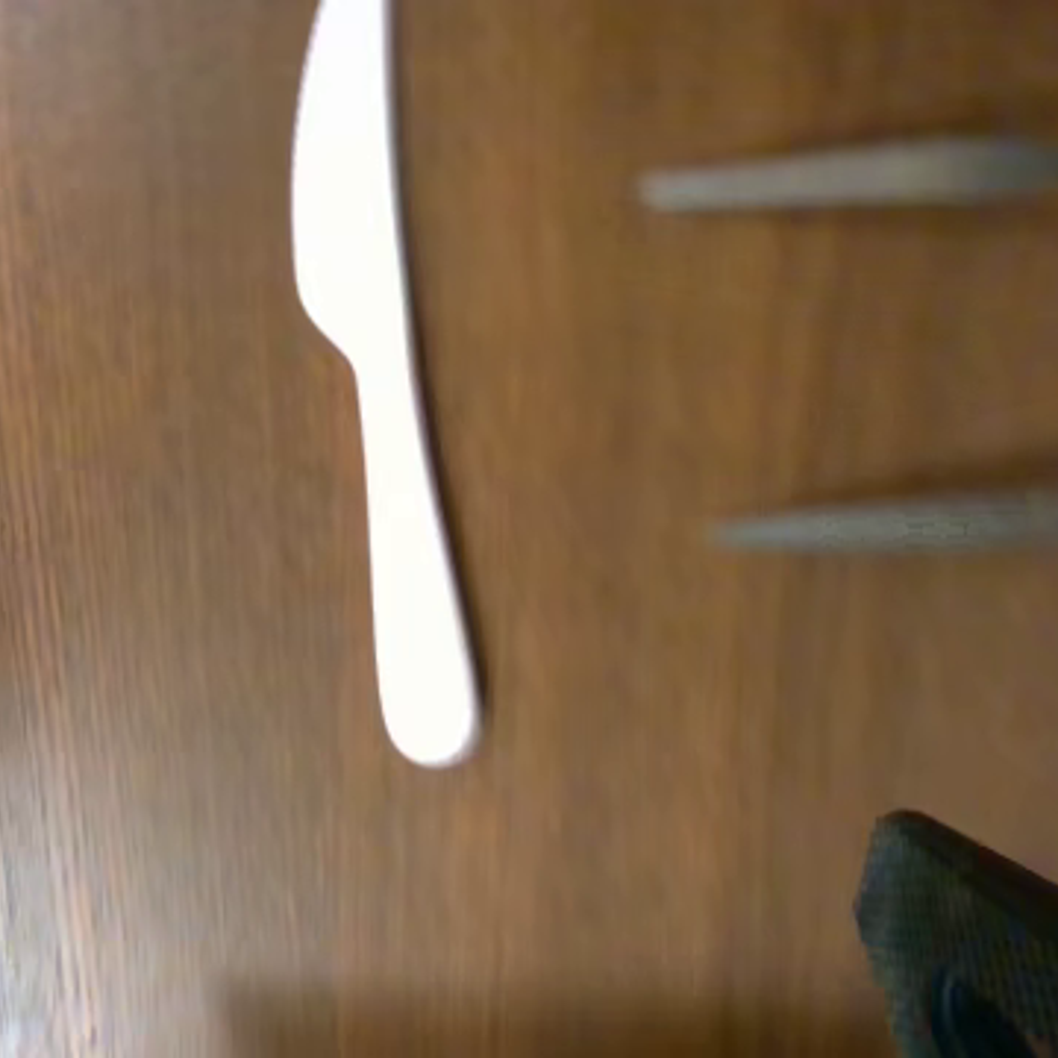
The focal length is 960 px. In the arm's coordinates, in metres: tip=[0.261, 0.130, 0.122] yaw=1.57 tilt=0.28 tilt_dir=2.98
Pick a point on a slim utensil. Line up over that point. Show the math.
Slim utensil: pixel (345, 210)
Spot straight below the gripper: (387, 572)
Offset right in the picture ≈ -0.010 m
Offset up in the picture ≈ 0.082 m
Picture right, in the arm's axes = (cos(yaw), sin(yaw)) = (cos(1.57), sin(1.57)) = (0.001, 1.000)
Picture up, in the arm's axes = (-sin(yaw), cos(yaw)) = (-1.000, 0.001)
Move = offset right × picture right + offset up × picture up = -0.010 × (0.001, 1.000) + 0.082 × (-1.000, 0.001) = (-0.082, -0.010) m
New position = tip + move = (0.261, 0.130) + (-0.082, -0.010) = (0.179, 0.120) m
Length of the move = √((-0.082)² + (-0.010)²) = 0.083 m
Lined up before the move (within 0.02 m)? 0.083 ≥ 0.02, so no
